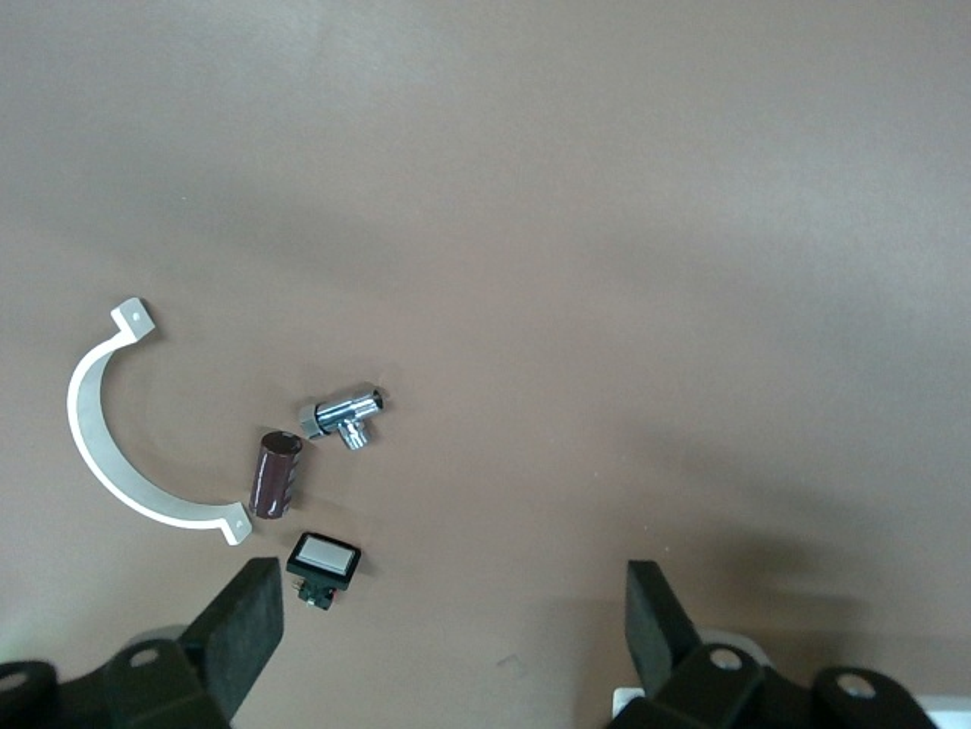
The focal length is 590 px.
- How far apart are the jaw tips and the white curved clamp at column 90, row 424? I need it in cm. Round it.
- Roughly 41 cm.
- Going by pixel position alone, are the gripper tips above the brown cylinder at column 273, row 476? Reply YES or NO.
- NO.
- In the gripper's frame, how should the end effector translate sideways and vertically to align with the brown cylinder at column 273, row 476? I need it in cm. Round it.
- Left by 15 cm, down by 4 cm.
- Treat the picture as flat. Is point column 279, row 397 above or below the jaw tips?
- Above.
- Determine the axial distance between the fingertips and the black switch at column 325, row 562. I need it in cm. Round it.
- Roughly 28 cm.
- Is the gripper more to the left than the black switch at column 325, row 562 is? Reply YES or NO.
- NO.
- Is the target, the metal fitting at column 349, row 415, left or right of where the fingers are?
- Left.
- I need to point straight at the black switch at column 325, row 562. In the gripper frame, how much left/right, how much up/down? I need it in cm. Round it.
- Left by 12 cm, down by 11 cm.
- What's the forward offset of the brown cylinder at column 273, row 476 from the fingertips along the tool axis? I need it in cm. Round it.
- Roughly 26 cm.
